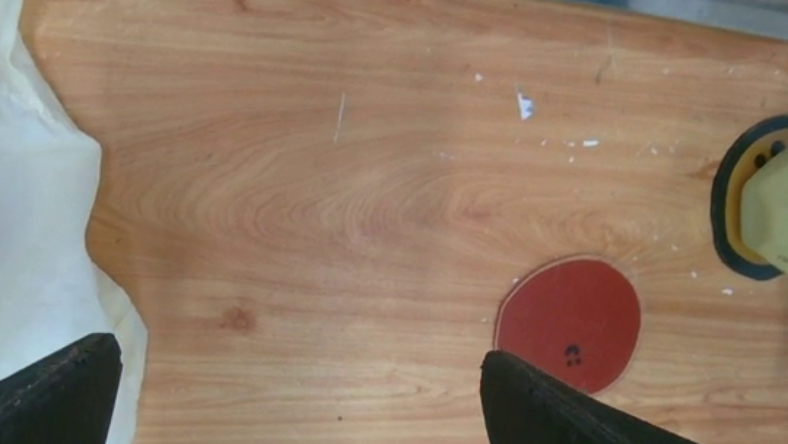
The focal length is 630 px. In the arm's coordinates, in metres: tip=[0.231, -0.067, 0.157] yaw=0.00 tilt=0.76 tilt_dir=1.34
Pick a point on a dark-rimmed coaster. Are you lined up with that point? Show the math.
Dark-rimmed coaster: at (733, 190)
Where the gripper would land if lowered straight down: (236, 275)
Gap right in the picture: about 0.270 m
Gap up in the picture: about 0.043 m
Picture right, in the arm's axes = (cos(yaw), sin(yaw)) = (cos(0.00), sin(0.00)) = (1.000, 0.000)
Picture up, in the arm's axes = (-sin(yaw), cos(yaw)) = (0.000, 1.000)
Move = gap right * picture right + gap up * picture up = 0.270 * (1.000, 0.000) + 0.043 * (0.000, 1.000) = (0.270, 0.043) m
Target = tip + move = (0.231, -0.067) + (0.270, 0.043) = (0.501, -0.024) m
Length of the move = sqrt(0.270^2 + 0.043^2) = 0.273 m
Lined up (within 0.02 m)? 0.273 >= 0.02, so no
